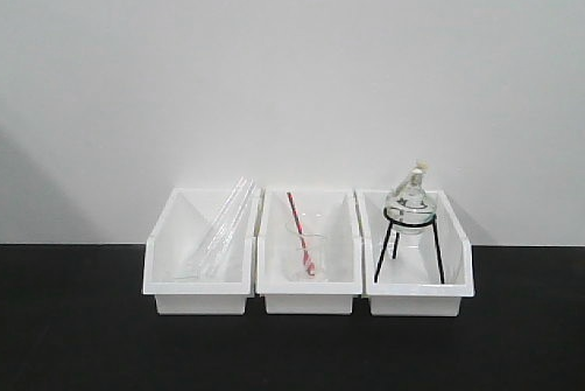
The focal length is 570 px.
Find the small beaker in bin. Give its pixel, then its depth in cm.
(315, 243), 100.1 cm
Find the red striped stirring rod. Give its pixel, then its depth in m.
(310, 266), 0.960 m
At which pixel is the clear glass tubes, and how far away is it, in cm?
(225, 231), 99.8 cm
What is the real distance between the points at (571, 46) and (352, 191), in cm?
42.1
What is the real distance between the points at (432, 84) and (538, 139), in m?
0.215
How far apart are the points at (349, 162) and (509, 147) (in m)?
0.277
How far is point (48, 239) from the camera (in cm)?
106.3
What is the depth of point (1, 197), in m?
1.025
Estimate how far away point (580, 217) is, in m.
1.036
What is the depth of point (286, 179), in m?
1.008
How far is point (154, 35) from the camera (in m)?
0.906
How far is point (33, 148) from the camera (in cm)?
98.8
